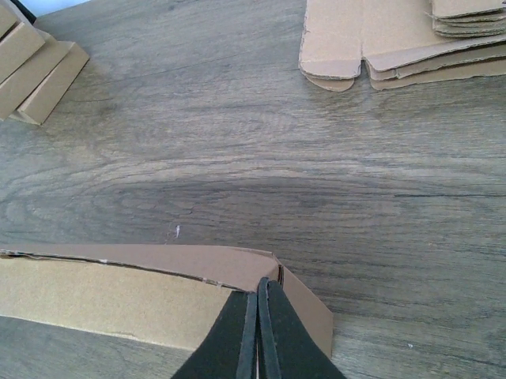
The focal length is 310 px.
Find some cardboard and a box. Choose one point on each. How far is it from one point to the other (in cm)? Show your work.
Cardboard: at (155, 294), depth ≈ 11.6 cm
Box: at (392, 35), depth ≈ 28.5 cm
Gap in the image plane ≈ 24.8 cm
Depth gap = 28.5 − 11.6 = 16.9 cm
Distance = √(gap in the image plane² + depth gap²) = √(24.8² + 16.9²) = 30.0 cm
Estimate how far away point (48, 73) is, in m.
0.447
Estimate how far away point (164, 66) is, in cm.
40.8
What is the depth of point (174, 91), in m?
0.379
